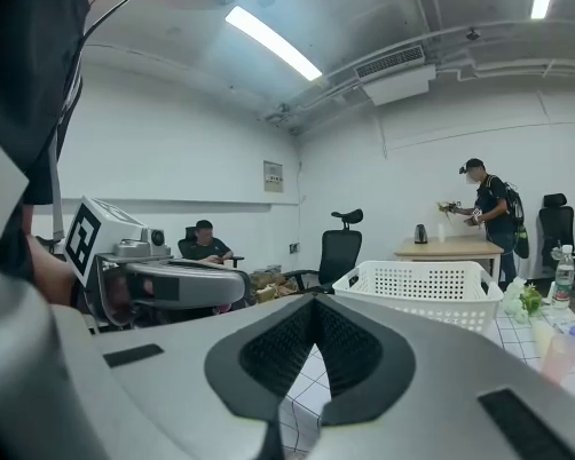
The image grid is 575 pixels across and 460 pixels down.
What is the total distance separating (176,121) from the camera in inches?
77.97

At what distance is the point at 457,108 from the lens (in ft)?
4.394

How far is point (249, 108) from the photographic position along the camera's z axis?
268.2cm

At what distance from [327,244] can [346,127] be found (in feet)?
7.414

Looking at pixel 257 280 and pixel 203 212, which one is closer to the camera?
pixel 203 212

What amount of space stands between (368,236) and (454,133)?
2018 millimetres

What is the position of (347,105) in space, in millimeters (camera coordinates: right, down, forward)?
(1005, -2192, 2487)

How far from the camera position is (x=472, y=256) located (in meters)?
1.000

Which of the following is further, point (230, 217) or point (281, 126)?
point (281, 126)

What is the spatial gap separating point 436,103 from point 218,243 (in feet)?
11.934

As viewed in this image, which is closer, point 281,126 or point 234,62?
point 234,62

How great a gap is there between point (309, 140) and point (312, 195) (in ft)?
3.817

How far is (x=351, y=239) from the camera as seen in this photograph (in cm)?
142.4

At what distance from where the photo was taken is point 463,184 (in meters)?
1.517

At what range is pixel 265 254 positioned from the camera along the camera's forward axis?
3.057 metres

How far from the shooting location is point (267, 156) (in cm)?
304.9

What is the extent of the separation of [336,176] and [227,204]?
6.244ft

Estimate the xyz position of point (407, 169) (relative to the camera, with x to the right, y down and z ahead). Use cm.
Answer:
(170.7, -85.5, 203.9)

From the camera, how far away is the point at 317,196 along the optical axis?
3.270 meters

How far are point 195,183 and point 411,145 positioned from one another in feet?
10.221

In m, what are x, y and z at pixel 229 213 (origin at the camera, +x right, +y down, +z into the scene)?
(-0.892, -0.246, 2.645)
